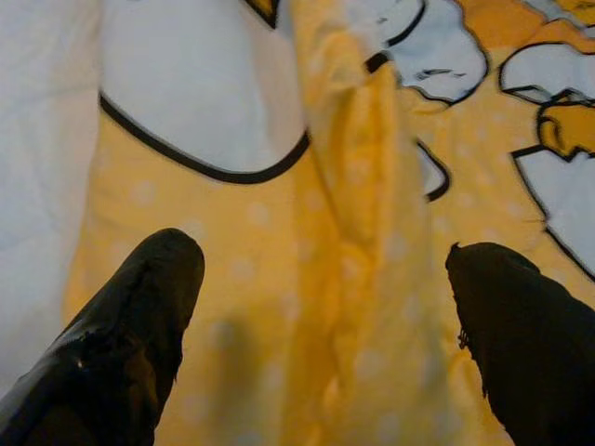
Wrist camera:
(1) What is the depth value of the point at (559, 124) in centimetres? Roughly is fine.
Solution: 29 cm.
(2) Say whether the point at (465, 229) is located less than 50 cm from the camera that shot this.
Solution: Yes.
(3) What is the distance between the camera and the point at (345, 422) in centimetres? Roughly is fine.
Solution: 14 cm.
(4) Depth reading at the point at (554, 190) in centimetres? Roughly is fine.
Solution: 26 cm.
(5) I need the actual distance from the point at (559, 124) to the point at (307, 396), not the on-screen one. Measure in centimetres. Roughly is fine.
Solution: 28 cm.
(6) I need to know which is nearer the camera, the point at (118, 190) or the point at (456, 34).
Solution: The point at (118, 190).
(7) Give me the depth of the point at (307, 396). Measure in centimetres. Roughly is fine.
Solution: 15 cm.
(8) Please estimate how far the point at (456, 34) lies from the point at (465, 229). Measure in centimetres. Roughly is fine.
Solution: 21 cm.
